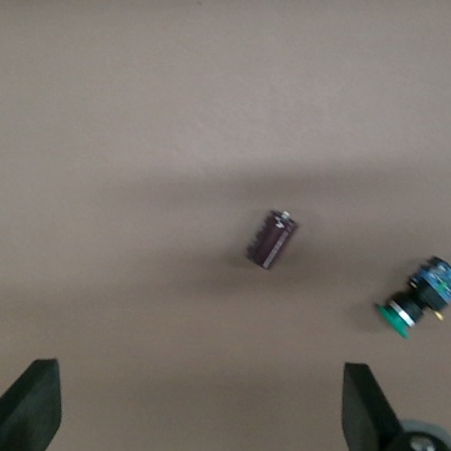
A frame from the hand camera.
Lining my fingers up with the green button at pixel (419, 295) takes a sideways move of 18.4 cm to the right.
The along-axis distance from the fingertips to the green button at pixel (419, 295) works out to 28.0 cm.
